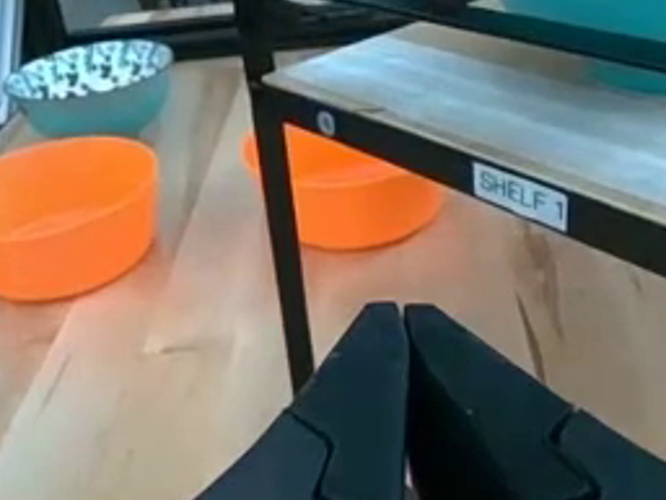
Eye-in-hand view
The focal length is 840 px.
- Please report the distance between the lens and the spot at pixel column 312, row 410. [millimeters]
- 75 millimeters.
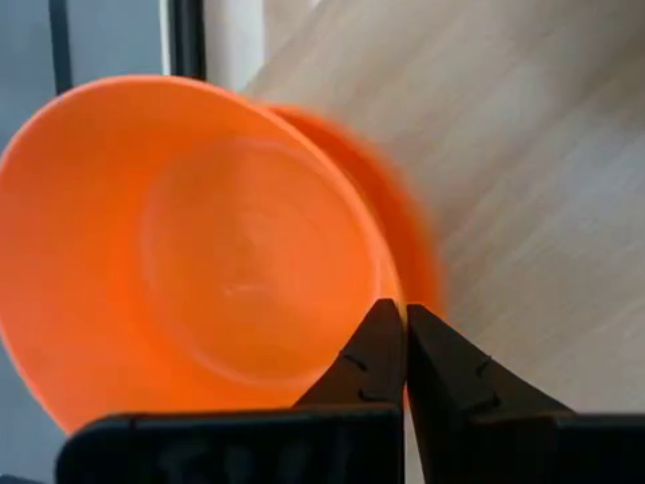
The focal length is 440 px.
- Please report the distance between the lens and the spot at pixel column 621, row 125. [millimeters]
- 152 millimeters.
